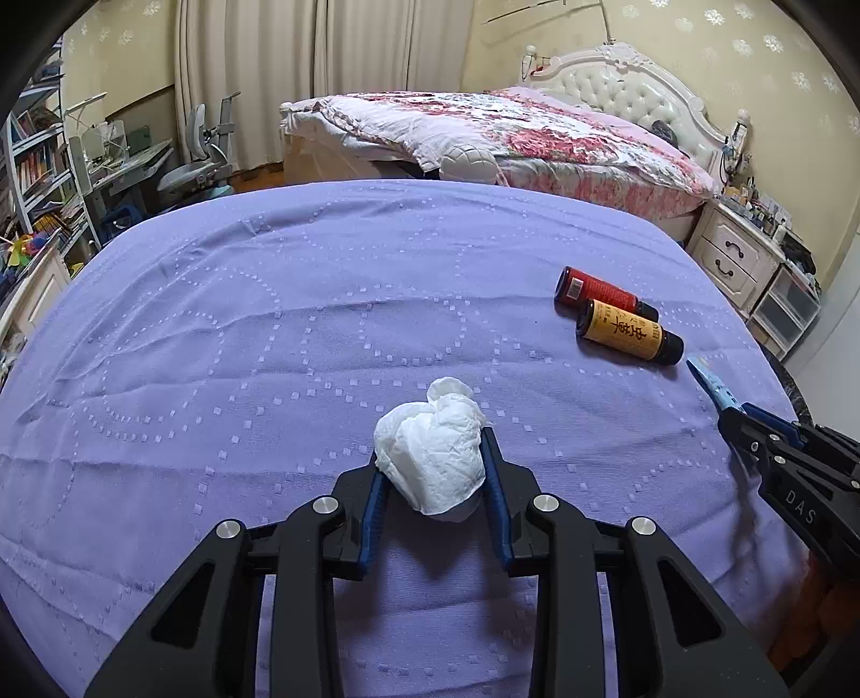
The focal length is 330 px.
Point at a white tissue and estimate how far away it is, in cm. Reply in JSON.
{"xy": [425, 444], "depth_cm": 9.1}
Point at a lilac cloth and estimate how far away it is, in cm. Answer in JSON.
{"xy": [225, 360], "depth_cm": 15.0}
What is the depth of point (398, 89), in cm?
208.9
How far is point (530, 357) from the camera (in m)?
0.167
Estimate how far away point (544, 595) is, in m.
0.053
